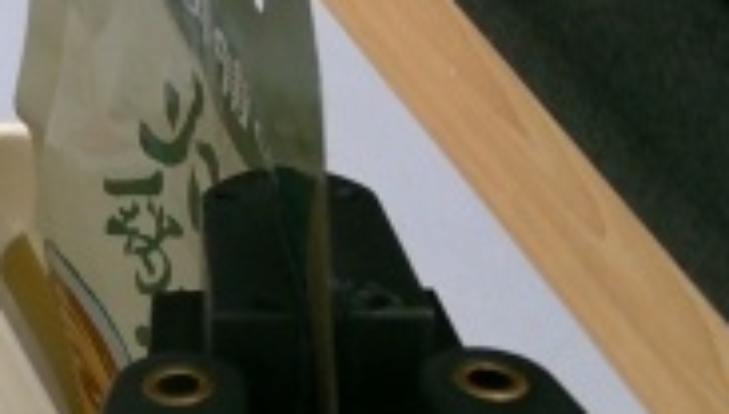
Which is further into the scene, the spot at <683, 220> or the spot at <531, 308>?
the spot at <683, 220>
Which is further into the scene, the spot at <456, 13> or the spot at <17, 137>?
the spot at <456, 13>
Which is further into the scene, the spot at <444, 53> or the spot at <591, 400>?
the spot at <444, 53>
So how far away from us is the spot at <368, 61> in this picture? No need to be exact.
~34 cm
Estimate the true distance between the spot at <456, 13> and the spot at <591, 400>. No need to be exact.
~17 cm
I need the actual distance from the spot at <683, 220> to the spot at <531, 308>, not the on-screen one. No need to be exact.
~115 cm
Based on this photo, what's the distance between the spot at <368, 61> and the spot at <444, 53>? No need to be exact.
~4 cm
